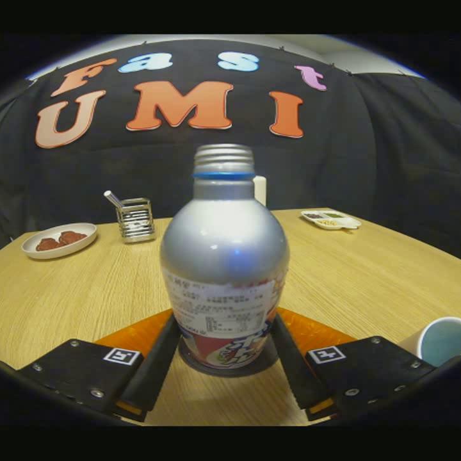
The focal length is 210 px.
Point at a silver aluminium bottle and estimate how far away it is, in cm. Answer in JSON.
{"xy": [223, 256], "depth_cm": 8.1}
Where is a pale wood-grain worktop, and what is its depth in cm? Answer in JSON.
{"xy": [60, 289], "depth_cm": 22.1}
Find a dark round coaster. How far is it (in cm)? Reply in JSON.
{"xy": [223, 373], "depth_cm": 12.3}
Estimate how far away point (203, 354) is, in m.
0.115
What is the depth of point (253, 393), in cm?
10.4
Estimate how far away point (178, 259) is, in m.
0.086
